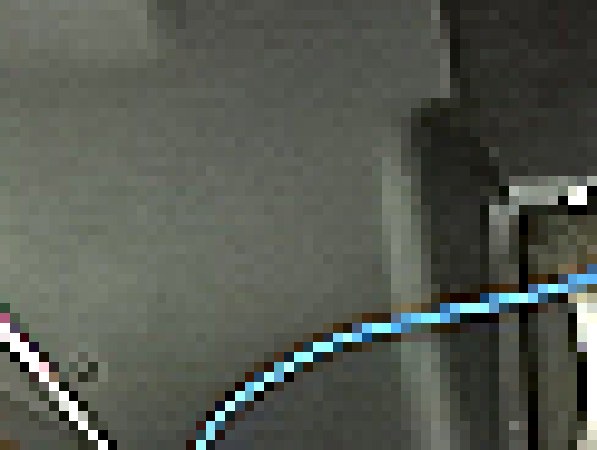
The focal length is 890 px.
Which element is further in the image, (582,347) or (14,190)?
(14,190)

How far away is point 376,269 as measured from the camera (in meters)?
0.39

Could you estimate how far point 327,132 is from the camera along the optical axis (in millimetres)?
401

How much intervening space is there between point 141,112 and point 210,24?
0.05 meters

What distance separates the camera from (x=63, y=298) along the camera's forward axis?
0.38 metres

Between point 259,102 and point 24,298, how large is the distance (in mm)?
131

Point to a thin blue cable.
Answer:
(523,298)

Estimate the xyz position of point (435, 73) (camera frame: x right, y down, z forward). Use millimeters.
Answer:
(64, -70, 413)

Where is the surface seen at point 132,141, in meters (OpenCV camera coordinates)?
(-0.071, -0.035, 0.390)

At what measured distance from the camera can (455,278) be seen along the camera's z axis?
375 millimetres

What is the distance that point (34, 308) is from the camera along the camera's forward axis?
0.38m

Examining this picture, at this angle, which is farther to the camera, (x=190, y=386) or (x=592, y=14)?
(x=592, y=14)

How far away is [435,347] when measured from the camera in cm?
37.4

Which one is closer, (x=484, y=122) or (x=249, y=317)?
(x=249, y=317)

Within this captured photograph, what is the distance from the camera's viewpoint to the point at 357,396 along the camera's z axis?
0.38 meters

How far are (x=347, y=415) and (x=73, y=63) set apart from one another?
0.19 metres

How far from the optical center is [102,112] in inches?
15.37

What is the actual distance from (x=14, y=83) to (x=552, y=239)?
233mm
